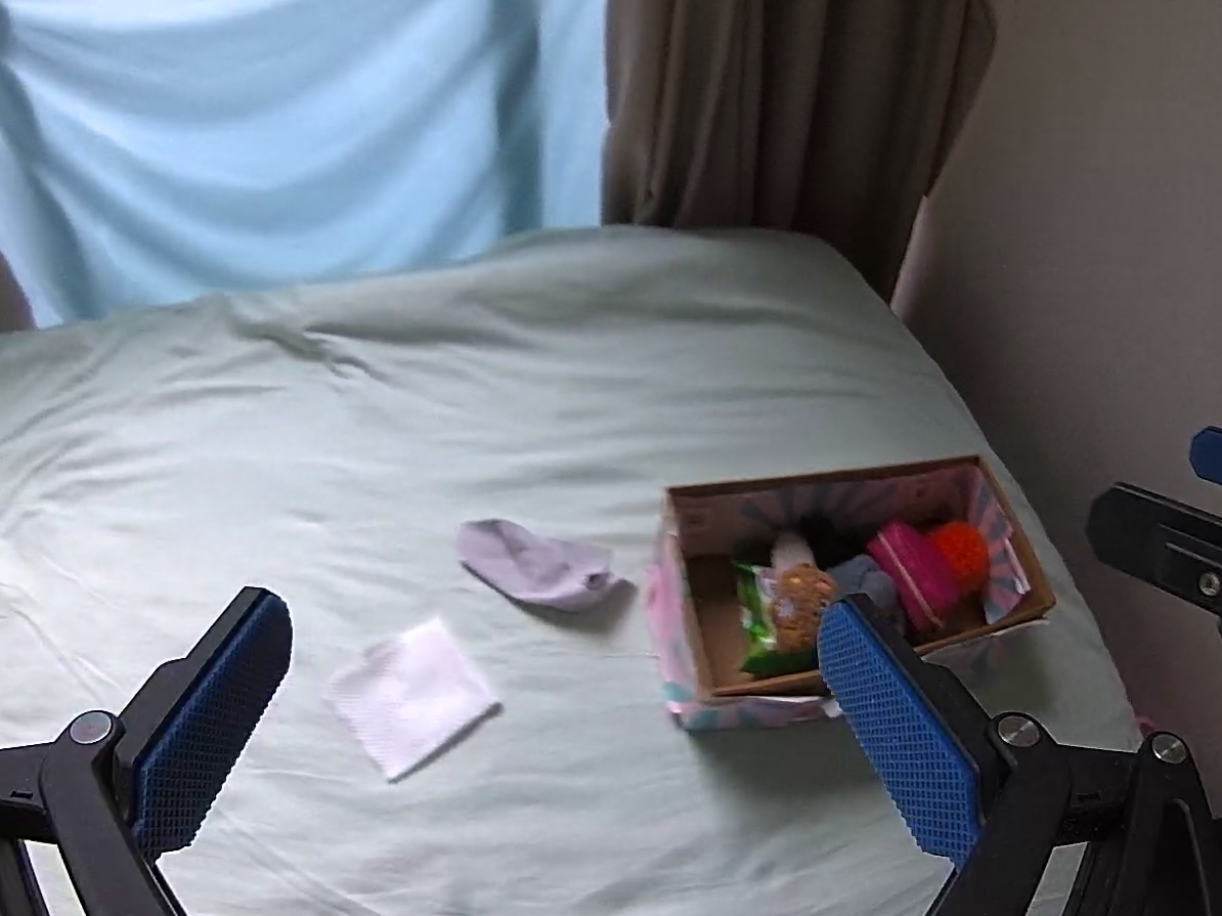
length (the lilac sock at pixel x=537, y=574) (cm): 14.9
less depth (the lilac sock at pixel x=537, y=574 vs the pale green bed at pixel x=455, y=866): pale green bed
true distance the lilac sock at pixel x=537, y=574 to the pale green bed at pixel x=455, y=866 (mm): 263
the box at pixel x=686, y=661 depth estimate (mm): 413
